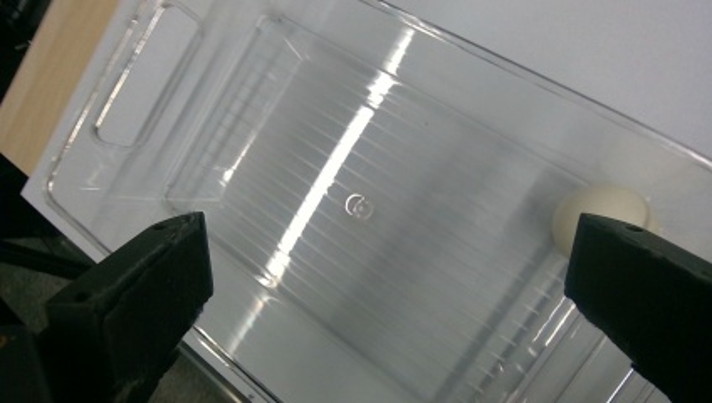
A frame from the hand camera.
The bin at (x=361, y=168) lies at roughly 217mm from the camera.
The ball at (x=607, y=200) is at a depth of 158mm.
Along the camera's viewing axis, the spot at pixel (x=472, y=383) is 197mm out.
